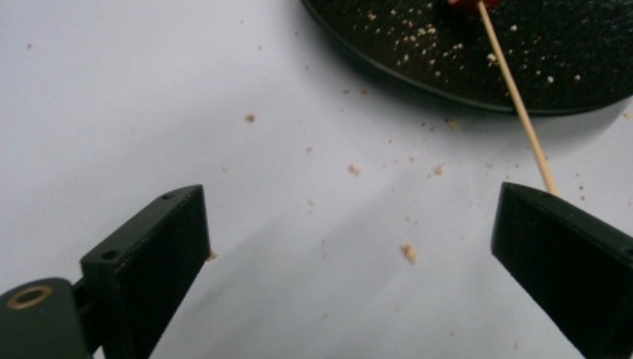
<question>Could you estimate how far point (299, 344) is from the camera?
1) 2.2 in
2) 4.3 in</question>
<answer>2)</answer>
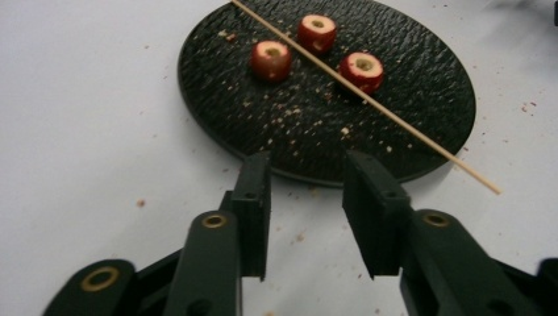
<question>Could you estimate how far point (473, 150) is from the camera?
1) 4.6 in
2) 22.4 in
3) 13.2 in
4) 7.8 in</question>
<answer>4)</answer>
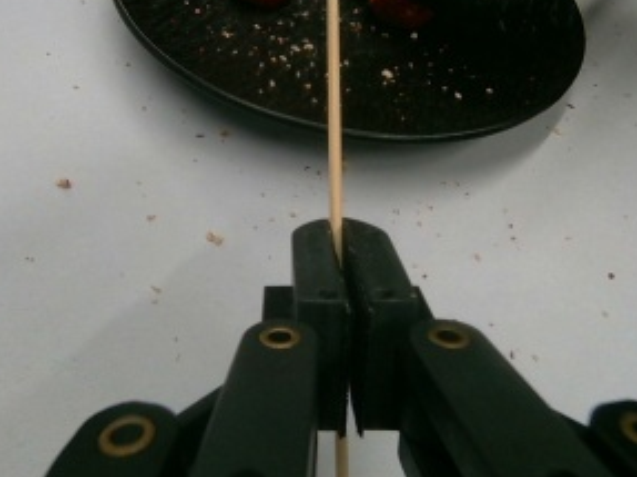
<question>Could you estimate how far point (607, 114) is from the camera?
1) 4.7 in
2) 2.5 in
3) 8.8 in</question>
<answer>3)</answer>
